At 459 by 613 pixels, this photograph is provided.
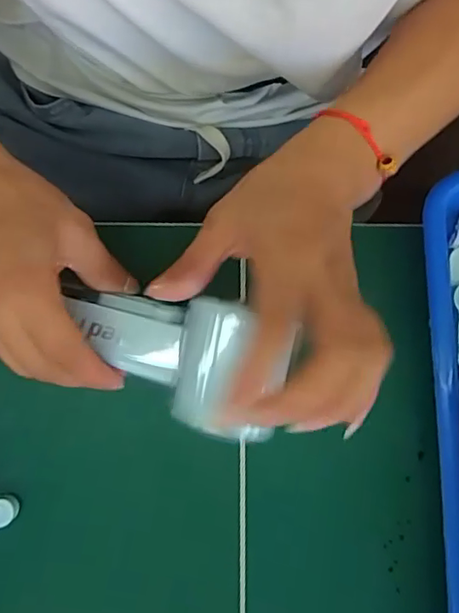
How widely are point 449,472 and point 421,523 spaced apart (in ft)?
0.136

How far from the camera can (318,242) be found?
24.5 centimetres

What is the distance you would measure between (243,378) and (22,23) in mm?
324

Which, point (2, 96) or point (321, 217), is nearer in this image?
point (321, 217)

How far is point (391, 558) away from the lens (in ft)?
1.116

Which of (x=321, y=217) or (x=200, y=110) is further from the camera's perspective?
(x=200, y=110)

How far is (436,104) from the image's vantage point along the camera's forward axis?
282 mm

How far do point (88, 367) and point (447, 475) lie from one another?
195mm

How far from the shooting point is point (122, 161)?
1.438ft

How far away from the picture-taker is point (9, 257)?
25.5 centimetres

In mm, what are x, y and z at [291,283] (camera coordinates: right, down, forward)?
(25, -11, 233)

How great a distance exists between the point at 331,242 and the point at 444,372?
11.9 cm

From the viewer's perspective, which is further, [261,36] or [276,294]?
[261,36]

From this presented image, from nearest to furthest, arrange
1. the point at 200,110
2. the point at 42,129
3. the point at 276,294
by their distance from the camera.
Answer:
the point at 276,294 → the point at 200,110 → the point at 42,129

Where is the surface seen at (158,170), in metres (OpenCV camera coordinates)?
(-0.058, -0.111, 0.439)

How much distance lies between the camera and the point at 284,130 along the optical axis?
403mm

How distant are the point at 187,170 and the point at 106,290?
0.171m

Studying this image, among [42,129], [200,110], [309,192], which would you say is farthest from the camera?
[42,129]

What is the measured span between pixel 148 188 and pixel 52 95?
109mm

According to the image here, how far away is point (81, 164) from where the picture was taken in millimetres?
451

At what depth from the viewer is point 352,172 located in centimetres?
26.7

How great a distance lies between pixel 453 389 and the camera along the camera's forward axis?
0.321 metres

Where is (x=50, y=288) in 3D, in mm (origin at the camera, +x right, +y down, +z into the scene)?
(-85, -9, 263)
